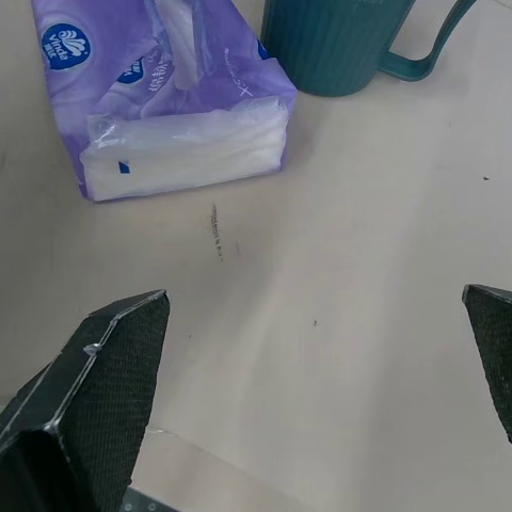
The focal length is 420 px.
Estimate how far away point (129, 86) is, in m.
0.178
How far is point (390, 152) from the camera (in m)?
0.238
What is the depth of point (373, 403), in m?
0.175
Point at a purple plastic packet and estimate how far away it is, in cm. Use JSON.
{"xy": [127, 63], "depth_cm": 18.2}
